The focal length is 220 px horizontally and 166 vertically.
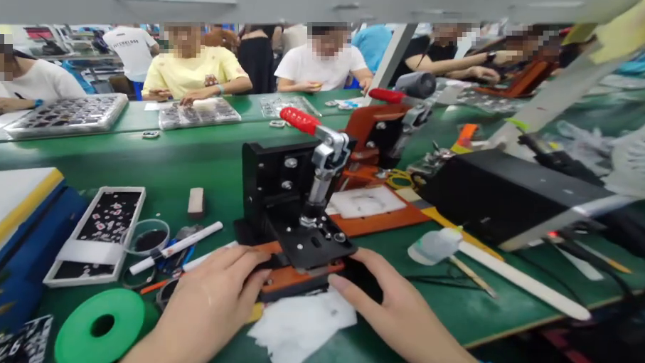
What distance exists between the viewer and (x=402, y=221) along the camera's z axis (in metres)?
0.456

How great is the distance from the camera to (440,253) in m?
0.396

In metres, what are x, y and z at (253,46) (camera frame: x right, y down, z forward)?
(-0.534, -1.505, 1.614)

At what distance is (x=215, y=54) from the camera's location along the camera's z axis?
81.3 cm

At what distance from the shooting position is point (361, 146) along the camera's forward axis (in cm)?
35.9

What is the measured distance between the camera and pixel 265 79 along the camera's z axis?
1.895 metres

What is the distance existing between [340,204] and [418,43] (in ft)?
4.616

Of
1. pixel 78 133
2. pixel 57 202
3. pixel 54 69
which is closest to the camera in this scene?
pixel 57 202

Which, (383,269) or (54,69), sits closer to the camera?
(383,269)

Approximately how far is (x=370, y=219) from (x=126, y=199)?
0.451 meters

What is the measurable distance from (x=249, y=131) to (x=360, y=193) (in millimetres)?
425

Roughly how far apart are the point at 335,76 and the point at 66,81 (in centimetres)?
129.7

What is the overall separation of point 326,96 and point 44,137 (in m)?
1.135

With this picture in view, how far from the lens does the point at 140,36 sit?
4.534 ft

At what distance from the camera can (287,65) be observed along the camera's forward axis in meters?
1.083

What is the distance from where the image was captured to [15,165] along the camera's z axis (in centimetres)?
35.5

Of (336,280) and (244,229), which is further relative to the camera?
(244,229)

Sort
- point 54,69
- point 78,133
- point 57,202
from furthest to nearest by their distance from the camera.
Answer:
point 54,69 → point 78,133 → point 57,202

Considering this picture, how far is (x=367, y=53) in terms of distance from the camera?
8.617 ft

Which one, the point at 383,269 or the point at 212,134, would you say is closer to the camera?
the point at 383,269

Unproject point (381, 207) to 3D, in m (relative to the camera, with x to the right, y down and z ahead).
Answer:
(0.095, 0.057, 0.457)

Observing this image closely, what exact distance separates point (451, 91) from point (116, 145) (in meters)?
1.337

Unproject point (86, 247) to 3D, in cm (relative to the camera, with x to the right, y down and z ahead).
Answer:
(-30.1, 12.1, 22.9)
